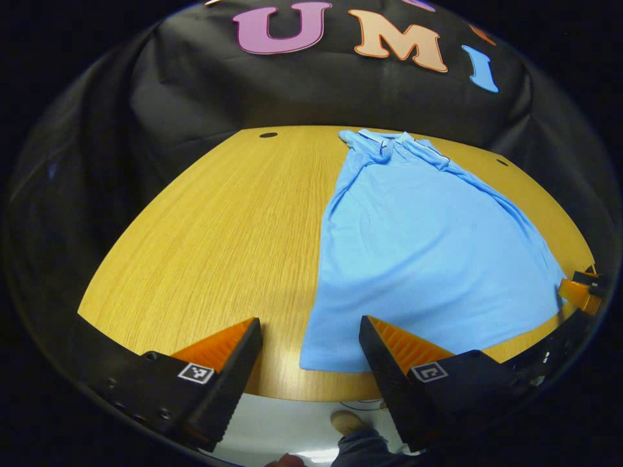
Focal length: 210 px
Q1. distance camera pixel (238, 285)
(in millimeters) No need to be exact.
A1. about 177 millimetres

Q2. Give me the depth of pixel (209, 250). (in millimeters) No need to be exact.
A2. about 209 millimetres

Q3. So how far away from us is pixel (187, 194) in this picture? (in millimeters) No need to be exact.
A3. about 300 millimetres

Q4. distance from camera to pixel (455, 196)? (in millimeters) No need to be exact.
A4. about 275 millimetres

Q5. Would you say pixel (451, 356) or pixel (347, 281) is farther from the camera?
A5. pixel (347, 281)

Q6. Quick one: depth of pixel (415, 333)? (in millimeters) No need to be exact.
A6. about 135 millimetres

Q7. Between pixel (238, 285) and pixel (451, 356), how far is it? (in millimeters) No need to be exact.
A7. about 177 millimetres

